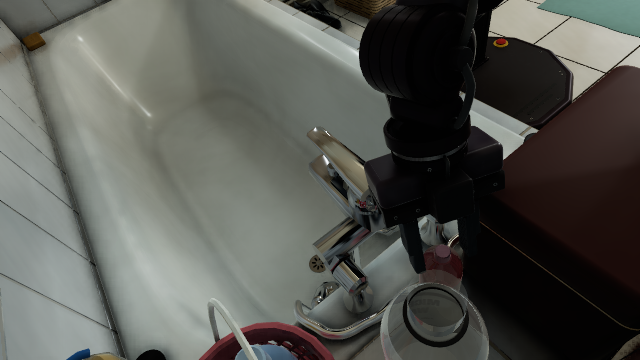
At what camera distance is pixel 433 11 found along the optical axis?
239mm

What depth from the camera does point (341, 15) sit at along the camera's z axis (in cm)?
217.8

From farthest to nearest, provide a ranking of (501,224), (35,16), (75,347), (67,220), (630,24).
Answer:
(630,24)
(35,16)
(67,220)
(75,347)
(501,224)

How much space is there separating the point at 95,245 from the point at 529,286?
27.30 inches

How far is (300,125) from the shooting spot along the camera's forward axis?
1247mm

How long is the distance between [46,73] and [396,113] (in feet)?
4.21

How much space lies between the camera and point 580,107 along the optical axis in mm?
420

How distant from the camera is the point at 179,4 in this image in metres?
1.49

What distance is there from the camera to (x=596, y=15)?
1.71 meters

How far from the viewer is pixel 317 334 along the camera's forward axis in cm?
50.1

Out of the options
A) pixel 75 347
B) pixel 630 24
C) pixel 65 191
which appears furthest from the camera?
pixel 630 24

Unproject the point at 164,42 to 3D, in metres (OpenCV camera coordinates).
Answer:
(-0.631, -0.558, 1.510)

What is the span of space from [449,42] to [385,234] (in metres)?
0.76

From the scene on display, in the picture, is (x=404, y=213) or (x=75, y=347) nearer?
(x=404, y=213)

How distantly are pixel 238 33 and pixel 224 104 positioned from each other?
1.075 ft

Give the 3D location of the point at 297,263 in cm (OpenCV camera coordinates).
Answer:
(-6.1, 22.8, 101.6)

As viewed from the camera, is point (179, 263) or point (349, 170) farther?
point (179, 263)

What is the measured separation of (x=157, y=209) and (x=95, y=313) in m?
0.46

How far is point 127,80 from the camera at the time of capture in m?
1.47

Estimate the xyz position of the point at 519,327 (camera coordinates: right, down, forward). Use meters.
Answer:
(0.246, 0.182, 0.458)

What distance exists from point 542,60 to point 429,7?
3.952 ft

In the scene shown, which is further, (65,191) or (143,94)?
(143,94)

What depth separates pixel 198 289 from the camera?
30.29 inches
